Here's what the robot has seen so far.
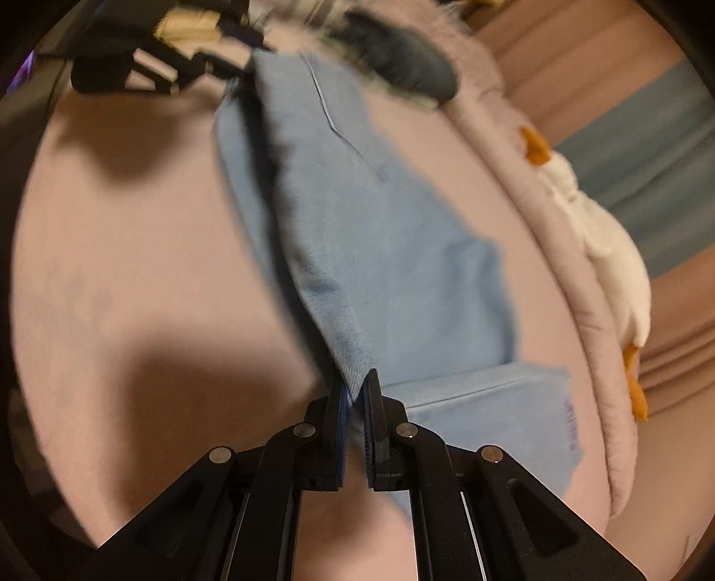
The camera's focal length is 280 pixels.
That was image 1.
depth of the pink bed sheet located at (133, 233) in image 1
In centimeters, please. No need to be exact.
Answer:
about 9 cm
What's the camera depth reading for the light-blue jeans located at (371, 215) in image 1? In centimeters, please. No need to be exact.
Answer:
about 18 cm
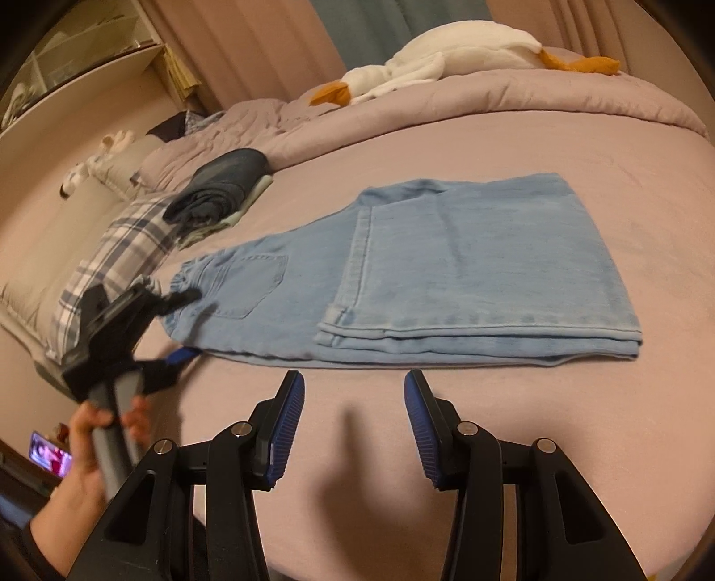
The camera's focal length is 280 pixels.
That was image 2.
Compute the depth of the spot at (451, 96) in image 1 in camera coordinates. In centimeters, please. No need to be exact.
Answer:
about 41 cm
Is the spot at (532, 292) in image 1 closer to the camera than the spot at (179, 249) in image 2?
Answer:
yes
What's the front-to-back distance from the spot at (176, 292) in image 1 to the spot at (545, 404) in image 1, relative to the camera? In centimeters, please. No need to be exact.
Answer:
about 12 cm
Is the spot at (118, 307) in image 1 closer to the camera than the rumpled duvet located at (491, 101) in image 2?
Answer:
yes
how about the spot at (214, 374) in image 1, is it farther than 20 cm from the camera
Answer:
no
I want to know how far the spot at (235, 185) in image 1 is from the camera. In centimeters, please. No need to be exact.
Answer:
about 13 cm
